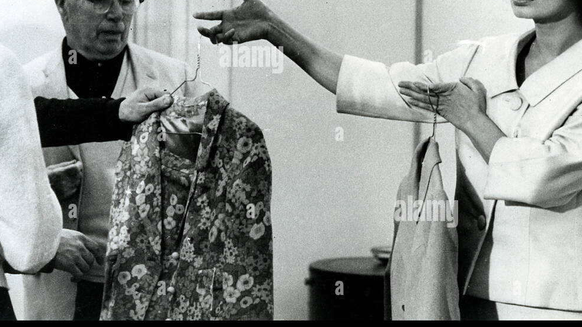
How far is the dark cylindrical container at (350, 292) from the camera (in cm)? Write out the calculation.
Opposite edges: (305, 284), (384, 284)
Actual size ≈ 24.1 cm
Size in pixels = 384 - 305 = 79 px
Focal length ≈ 870 px
Depth = focal length * actual size / size in pixels = 870 * 24.1 / 79 = 265.4 cm
